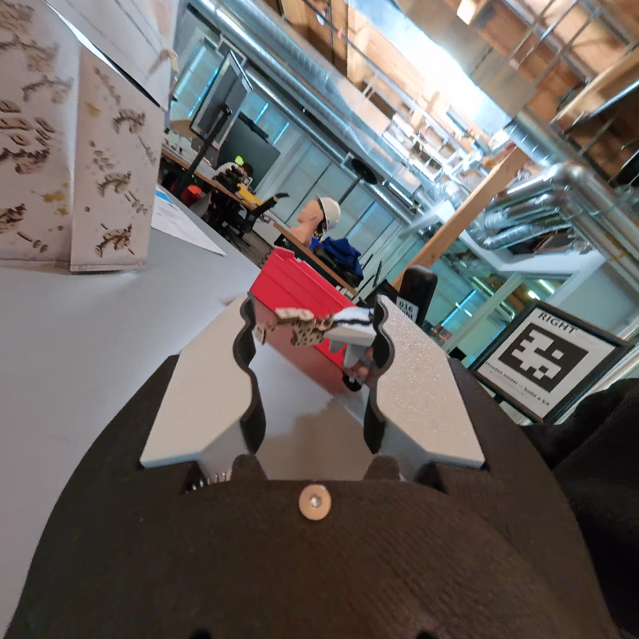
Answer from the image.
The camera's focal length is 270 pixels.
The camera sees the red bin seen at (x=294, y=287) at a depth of 51.2cm.
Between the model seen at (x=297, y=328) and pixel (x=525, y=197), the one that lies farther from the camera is pixel (x=525, y=197).
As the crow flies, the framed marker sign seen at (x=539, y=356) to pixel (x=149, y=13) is 105.2cm.
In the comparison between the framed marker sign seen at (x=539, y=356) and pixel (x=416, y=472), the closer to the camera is pixel (x=416, y=472).
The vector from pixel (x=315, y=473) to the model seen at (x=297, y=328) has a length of 13.5cm.
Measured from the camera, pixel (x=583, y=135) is 248.2cm away.
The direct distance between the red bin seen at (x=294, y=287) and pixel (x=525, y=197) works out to 301.8cm.
